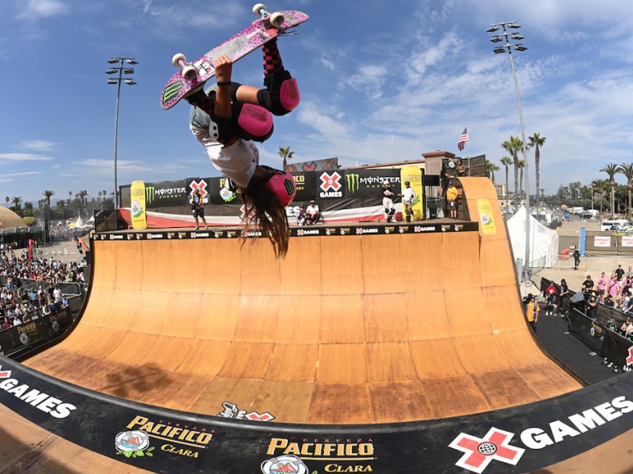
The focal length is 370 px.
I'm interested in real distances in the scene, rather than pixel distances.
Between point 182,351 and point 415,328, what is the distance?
6.71 meters

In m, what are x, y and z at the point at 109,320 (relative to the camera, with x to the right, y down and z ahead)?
(-7.14, 2.89, 13.07)

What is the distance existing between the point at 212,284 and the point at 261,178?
8.92 meters

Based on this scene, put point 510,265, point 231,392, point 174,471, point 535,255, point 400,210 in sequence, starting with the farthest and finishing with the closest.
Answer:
point 535,255 → point 400,210 → point 510,265 → point 231,392 → point 174,471

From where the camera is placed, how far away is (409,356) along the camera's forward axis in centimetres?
986

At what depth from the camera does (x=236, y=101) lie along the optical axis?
3.54 meters

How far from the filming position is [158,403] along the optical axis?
868 centimetres

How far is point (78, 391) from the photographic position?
5.68 meters

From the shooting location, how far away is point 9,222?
74492mm

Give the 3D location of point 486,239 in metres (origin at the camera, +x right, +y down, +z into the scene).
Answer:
(5.66, 0.07, 12.21)

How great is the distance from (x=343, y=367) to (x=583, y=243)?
2916 cm

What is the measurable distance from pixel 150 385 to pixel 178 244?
5.04 meters

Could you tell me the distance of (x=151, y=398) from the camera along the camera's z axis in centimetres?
887

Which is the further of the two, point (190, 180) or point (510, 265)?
point (190, 180)

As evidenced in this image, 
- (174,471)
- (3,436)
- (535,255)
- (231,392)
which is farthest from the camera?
(535,255)

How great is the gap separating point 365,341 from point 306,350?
1.64m

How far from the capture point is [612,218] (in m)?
64.0

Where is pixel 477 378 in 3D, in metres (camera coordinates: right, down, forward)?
(3.94, 3.46, 9.08)

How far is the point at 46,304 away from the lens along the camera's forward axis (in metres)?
18.6

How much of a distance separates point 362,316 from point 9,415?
786 centimetres

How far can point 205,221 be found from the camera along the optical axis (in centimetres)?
1933

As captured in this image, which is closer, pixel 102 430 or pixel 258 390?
pixel 102 430

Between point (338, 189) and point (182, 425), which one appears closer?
point (182, 425)
